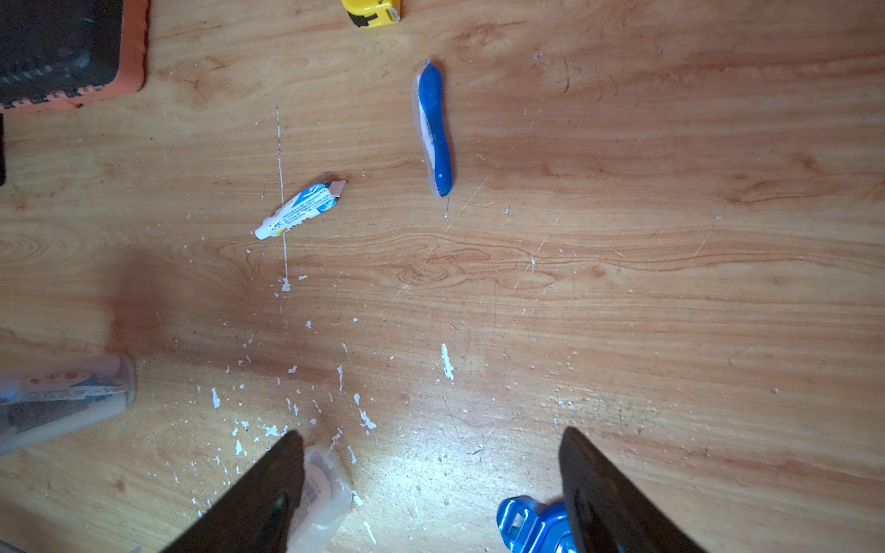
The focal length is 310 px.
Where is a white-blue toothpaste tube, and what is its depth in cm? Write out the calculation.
Pixel: (301, 209)
Edges: (255, 234), (344, 183)
Size in the image = √((344 - 255)² + (234 - 183)²) = 103 px
True size ≈ 10.1 cm
Distance = focal length × true size / size in the image = 310 × 10.1 / 103 = 30.4 cm
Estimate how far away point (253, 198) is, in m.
0.312
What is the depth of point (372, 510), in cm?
27.1
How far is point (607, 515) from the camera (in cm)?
7.2
